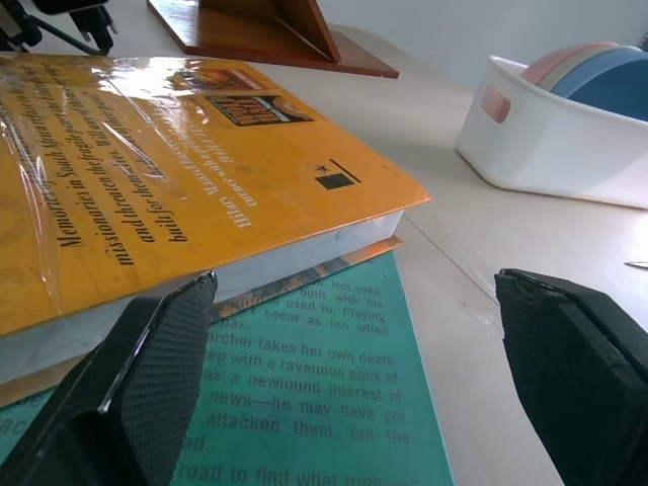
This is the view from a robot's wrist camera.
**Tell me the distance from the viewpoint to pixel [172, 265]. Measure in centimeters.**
Maybe 11.7 centimeters.

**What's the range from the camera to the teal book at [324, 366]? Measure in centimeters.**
The depth is 13.8 centimeters.

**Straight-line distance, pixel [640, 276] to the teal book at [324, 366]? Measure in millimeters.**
It comes to 260 millimeters.

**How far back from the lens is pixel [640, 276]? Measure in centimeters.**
The camera is 27.3 centimeters from pixel [640, 276].

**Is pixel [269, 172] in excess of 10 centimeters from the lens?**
yes

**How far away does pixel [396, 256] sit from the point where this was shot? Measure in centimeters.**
The depth is 20.8 centimeters.

